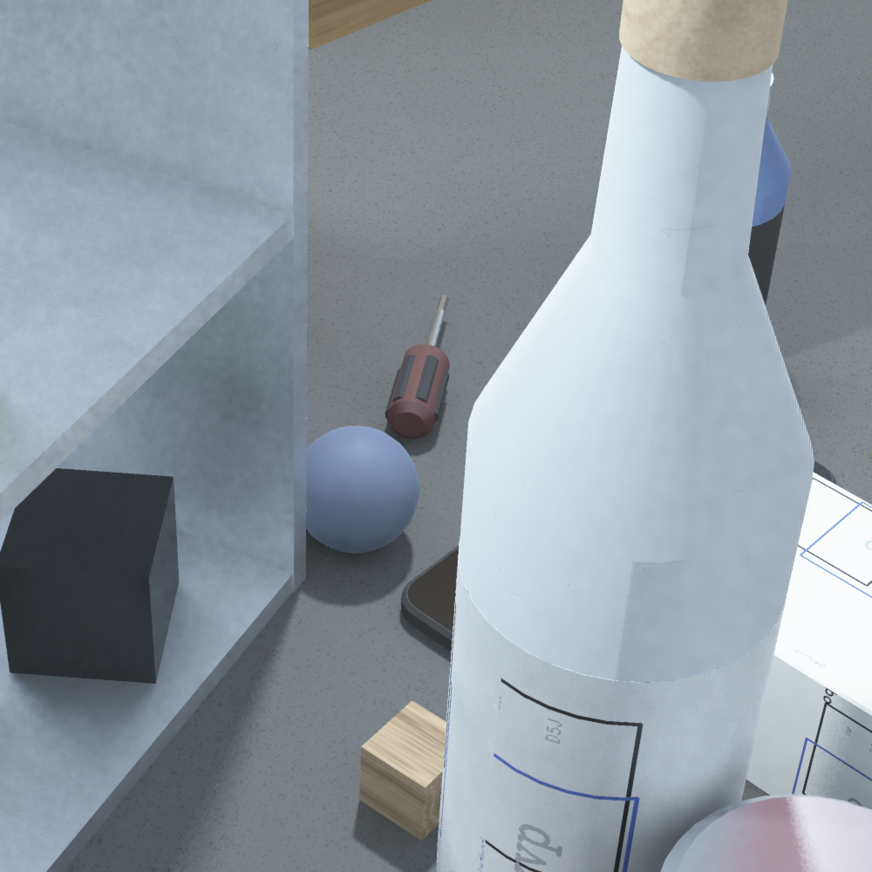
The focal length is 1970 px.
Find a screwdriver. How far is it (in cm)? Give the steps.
Position in the image: (420, 384)
Endpoints: (403, 359), (448, 373)
Size in the image = √((448 - 403)² + (373 - 359)²) = 47 px
Physical size ≈ 1.8 cm
Depth = focal length × physical size / size in the image = 1970 × 1.8 / 47 = 75.4 cm
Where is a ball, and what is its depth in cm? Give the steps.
Position in the image: (359, 489)
Endpoints: (362, 426), (362, 552)
Size in the image = 552 - 426 = 126 px
Physical size ≈ 4.2 cm
Depth = focal length × physical size / size in the image = 1970 × 4.2 / 126 = 65.7 cm
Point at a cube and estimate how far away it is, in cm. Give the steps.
Position in the image: (405, 770)
Endpoints: (397, 824), (405, 707)
Size in the image = √((405 - 397)² + (824 - 707)²) = 117 px
Physical size ≈ 3.4 cm
Depth = focal length × physical size / size in the image = 1970 × 3.4 / 117 = 57.2 cm
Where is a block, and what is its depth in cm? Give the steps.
Position in the image: (91, 576)
Endpoints: (81, 678), (96, 471)
Size in the image = √((96 - 81)² + (678 - 471)²) = 208 px
Physical size ≈ 6.4 cm
Depth = focal length × physical size / size in the image = 1970 × 6.4 / 208 = 60.6 cm
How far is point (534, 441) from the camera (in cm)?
40.6
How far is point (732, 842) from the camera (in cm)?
44.3
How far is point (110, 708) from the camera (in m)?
0.601
